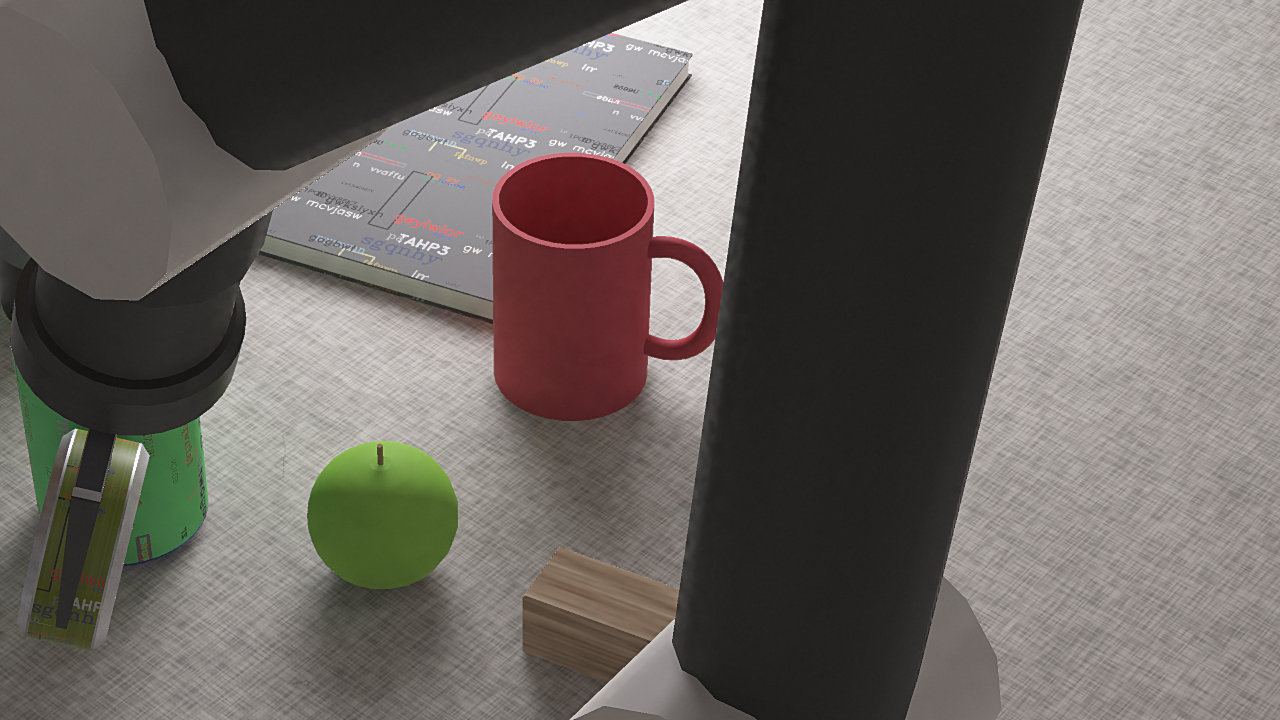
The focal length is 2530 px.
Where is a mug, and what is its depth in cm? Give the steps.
Location: (584, 292)
Edges: (606, 157), (608, 414)
Size in the image = sqrt((608 - 606)**2 + (414 - 157)**2) = 257 px
Physical size ~ 12.0 cm
Depth = focal length * physical size / size in the image = 2530 * 12.0 / 257 = 118.1 cm
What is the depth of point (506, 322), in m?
1.167
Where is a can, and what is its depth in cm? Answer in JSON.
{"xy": [100, 552], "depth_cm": 97.4}
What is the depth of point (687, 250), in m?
1.147
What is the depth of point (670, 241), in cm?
114.8
